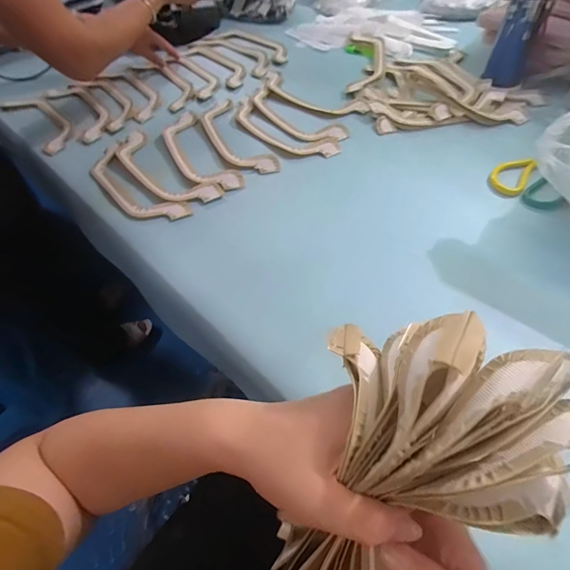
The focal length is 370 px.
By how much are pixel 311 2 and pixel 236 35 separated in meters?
0.268

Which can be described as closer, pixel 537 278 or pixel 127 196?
pixel 537 278

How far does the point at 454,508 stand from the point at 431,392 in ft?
0.183

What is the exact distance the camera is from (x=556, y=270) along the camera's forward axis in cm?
50.4

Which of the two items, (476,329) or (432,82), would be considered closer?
(476,329)

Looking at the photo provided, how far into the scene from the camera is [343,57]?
890mm

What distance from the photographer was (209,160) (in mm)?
661

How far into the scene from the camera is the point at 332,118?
0.734 metres

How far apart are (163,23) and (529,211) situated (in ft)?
3.168

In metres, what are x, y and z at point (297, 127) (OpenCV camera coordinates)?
(0.023, -0.301, 0.713)

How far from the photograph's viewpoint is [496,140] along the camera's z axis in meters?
0.666

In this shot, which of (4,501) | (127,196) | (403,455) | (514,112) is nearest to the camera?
(403,455)

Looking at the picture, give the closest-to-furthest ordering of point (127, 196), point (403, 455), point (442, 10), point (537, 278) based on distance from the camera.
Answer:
point (403, 455)
point (537, 278)
point (127, 196)
point (442, 10)

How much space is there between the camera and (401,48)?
34.08 inches

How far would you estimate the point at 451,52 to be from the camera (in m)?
0.862

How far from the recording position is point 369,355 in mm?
222

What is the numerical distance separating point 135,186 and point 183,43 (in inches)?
23.55

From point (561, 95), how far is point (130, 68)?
0.932 m

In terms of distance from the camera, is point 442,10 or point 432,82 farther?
point 442,10

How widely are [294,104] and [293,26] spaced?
1.307 ft

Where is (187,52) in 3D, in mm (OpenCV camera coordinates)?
(-248, -594, 954)

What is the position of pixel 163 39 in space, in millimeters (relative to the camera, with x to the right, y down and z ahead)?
(-288, -581, 883)

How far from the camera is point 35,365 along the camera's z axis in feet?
4.702
